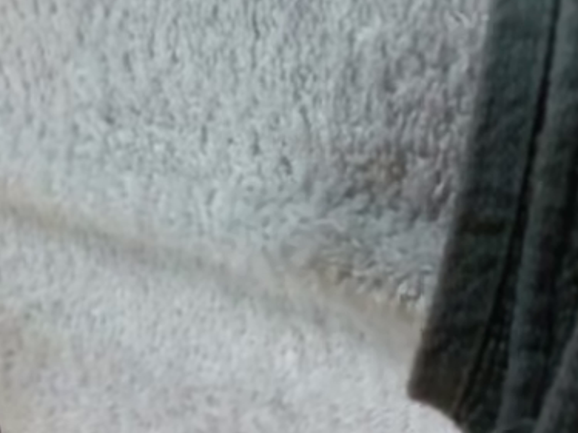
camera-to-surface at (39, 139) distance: 210 mm
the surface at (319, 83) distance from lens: 167 mm
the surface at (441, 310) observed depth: 145 mm
